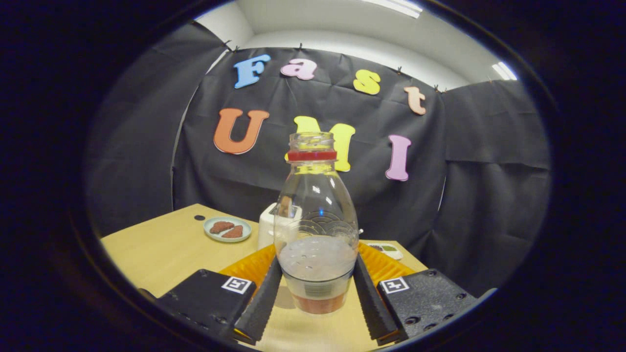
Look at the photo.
Input: Depth of the small plate at (x=227, y=229) from the viewer? Write 'unknown' for anything that's not in the picture.
Output: About 21.8 inches.
Input: Where in the image do you see a small white dish, and how far from the camera (in inches)? Write 'unknown' for anything that's not in the picture.
Output: (x=389, y=250), 23.8 inches
Input: I need to know which of the point at (x=338, y=272) and the point at (x=434, y=261) is farther from the camera.
Output: The point at (x=434, y=261) is more distant.
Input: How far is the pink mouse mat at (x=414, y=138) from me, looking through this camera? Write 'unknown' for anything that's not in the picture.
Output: unknown
Input: What is the depth value of the white box? Write 'unknown' for anything that's not in the picture.
Output: 17.2 inches.
